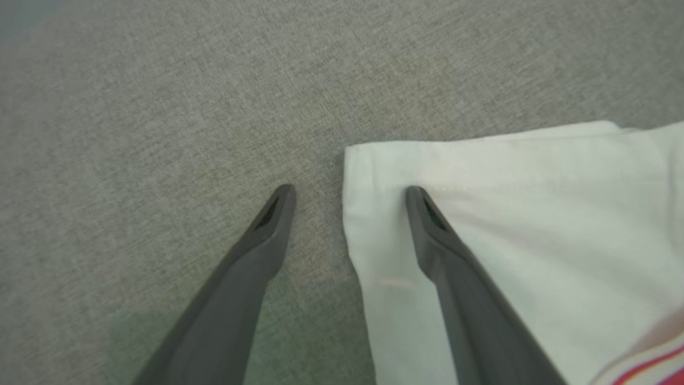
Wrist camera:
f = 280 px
Roughly how far is the white sleeve at <548, 210> from pixel <206, 247> in the actual scene? In cm, please. Use a full sentence. Answer: A string stretched from the white sleeve at <548, 210> to pixel <206, 247> would measure 12.2 centimeters.
Pixel <333, 380> is how far from the camera? In cm, please. Use a full sentence. Answer: The range from the camera to pixel <333, 380> is 9.4 centimeters.
How much distance separates the camera from the white sleeve at <548, 210>? In cm, please. Use a full sentence. Answer: In this image, the depth of the white sleeve at <548, 210> is roughly 10.0 centimeters.
Camera-to-pixel <596, 100> range? In cm, please. Use a full sentence. Answer: Pixel <596, 100> has a depth from the camera of 10.5 centimeters.
I'd like the distance from the camera to pixel <206, 131>. In cm, please. Use a full sentence. Answer: Seen from the camera, pixel <206, 131> lies at a depth of 10.0 centimeters.
